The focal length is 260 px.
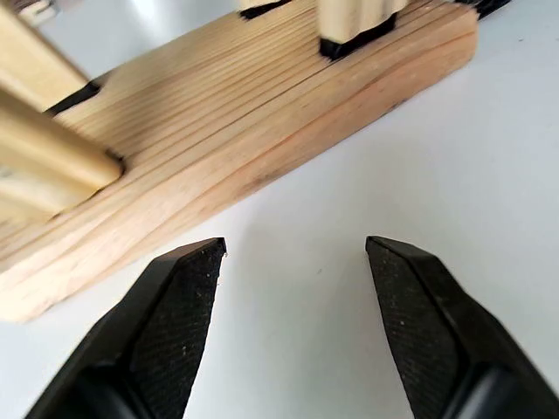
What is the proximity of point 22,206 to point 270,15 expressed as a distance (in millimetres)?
199

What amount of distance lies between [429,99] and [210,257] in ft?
0.506

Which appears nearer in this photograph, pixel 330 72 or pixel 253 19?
pixel 330 72

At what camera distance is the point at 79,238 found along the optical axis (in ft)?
0.375

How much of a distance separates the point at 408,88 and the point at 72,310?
8.19 inches

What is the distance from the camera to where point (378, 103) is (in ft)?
0.482

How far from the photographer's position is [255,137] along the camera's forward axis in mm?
125

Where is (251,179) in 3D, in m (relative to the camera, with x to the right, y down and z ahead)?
(-0.018, -0.024, 0.136)

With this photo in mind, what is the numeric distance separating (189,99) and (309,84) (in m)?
0.070

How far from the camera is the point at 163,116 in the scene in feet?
0.486

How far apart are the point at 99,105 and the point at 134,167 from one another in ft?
0.298

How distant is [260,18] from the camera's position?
198 millimetres

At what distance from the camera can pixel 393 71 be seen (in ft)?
0.458

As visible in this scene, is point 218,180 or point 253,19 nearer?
point 218,180

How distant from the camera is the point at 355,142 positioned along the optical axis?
0.483ft

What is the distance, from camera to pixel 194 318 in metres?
0.076

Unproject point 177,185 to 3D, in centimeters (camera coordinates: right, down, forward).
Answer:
(-5.0, -1.9, 12.1)

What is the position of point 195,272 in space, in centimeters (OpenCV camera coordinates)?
(-2.7, 1.3, 7.7)

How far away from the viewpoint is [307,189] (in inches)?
5.32

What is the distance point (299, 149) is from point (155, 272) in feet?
0.318
